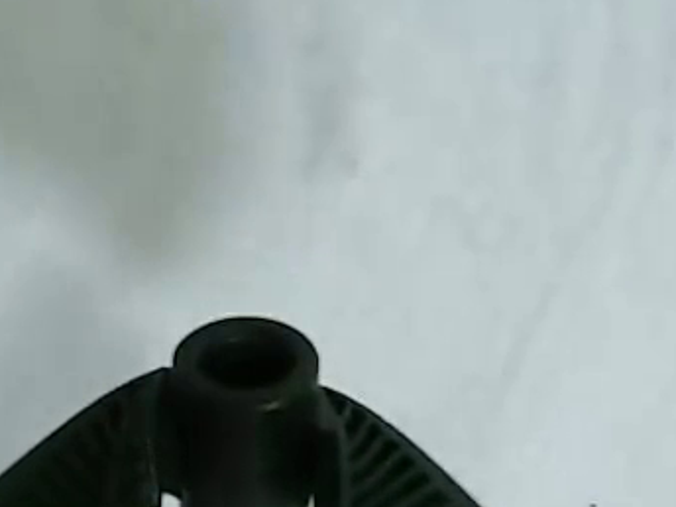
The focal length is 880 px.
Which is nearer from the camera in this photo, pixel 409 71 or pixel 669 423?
pixel 409 71

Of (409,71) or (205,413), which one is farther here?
(409,71)

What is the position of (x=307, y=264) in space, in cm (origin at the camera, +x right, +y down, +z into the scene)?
(-0.5, 0.2, 15.8)

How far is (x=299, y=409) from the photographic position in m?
0.119

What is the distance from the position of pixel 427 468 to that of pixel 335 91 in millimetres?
65

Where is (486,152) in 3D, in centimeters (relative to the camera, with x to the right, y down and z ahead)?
(2.5, -1.7, 15.2)

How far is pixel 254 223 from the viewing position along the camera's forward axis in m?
0.154

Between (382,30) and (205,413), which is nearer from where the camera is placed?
(205,413)

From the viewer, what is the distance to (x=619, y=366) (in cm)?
16.8

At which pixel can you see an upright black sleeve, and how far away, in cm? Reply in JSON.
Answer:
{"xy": [246, 480], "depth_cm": 12.1}

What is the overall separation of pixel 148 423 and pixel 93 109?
0.056m

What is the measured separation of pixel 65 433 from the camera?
11.4cm

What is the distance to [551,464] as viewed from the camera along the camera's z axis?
175 millimetres

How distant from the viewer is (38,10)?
5.48 inches

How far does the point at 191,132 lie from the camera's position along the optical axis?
14.8 centimetres

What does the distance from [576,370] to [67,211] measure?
97 mm

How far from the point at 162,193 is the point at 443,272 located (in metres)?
0.052

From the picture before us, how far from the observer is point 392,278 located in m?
0.159
